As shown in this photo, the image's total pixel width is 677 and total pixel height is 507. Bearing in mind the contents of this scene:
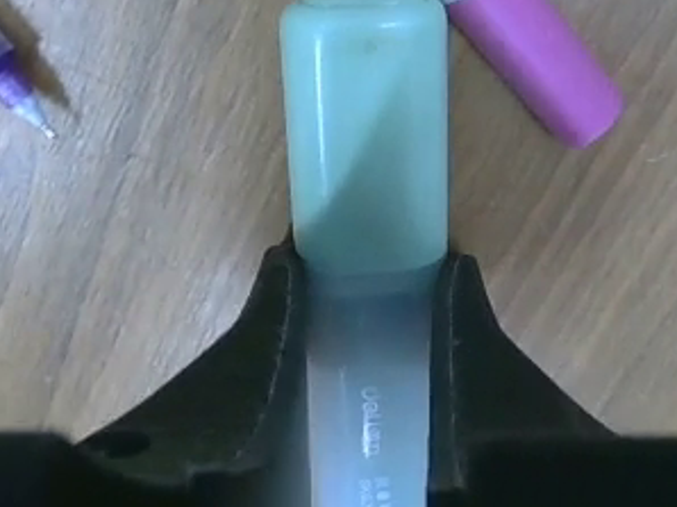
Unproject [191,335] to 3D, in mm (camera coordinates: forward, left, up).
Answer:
(163, 26, -14)

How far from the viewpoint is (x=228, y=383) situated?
95mm

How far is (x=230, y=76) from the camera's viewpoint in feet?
0.465

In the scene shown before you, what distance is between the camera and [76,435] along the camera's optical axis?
0.571 ft

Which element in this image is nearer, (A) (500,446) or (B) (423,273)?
(A) (500,446)

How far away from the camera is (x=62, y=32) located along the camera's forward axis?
14.0cm

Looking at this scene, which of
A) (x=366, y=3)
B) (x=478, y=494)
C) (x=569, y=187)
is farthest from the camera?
(x=569, y=187)

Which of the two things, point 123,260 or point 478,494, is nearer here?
point 478,494

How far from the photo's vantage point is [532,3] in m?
0.126

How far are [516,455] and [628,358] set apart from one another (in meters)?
0.135

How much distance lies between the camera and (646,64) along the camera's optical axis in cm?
13.7

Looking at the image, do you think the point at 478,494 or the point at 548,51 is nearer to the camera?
the point at 478,494

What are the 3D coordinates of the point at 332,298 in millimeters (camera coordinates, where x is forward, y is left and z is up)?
(122, 1, -6)

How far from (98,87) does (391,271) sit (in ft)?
0.183

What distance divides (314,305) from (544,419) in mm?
45

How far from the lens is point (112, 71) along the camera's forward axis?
142mm

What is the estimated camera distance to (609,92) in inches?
5.24

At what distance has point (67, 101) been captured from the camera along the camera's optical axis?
14.5cm

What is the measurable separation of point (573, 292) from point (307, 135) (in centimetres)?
6.0

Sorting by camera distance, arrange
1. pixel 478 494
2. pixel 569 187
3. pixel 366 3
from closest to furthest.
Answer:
pixel 478 494 → pixel 366 3 → pixel 569 187

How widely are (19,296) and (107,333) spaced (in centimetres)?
1.6

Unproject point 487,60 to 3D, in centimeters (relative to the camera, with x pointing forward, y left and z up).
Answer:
(13.5, -2.3, 3.0)

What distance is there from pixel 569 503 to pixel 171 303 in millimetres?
133
